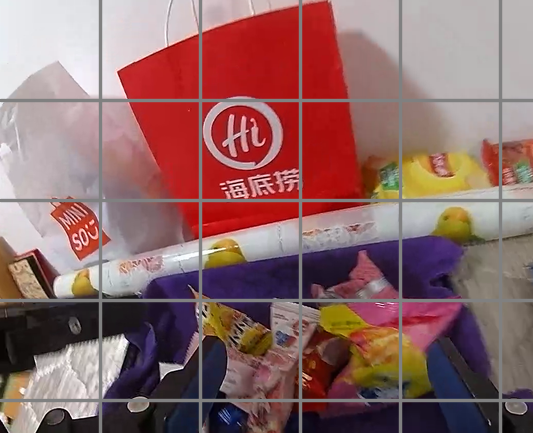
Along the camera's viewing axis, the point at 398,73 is 0.375 meters out.
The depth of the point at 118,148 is 0.380 meters.
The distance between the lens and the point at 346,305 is 0.222 meters.
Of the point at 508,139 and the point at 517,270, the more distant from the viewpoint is the point at 508,139.
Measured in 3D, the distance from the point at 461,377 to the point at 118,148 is 0.424 meters.
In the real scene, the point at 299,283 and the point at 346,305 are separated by 0.105 meters, point to point.
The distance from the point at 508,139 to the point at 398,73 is 0.211 meters.
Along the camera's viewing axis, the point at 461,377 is 0.070 meters out.
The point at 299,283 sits 0.324 meters from the camera.
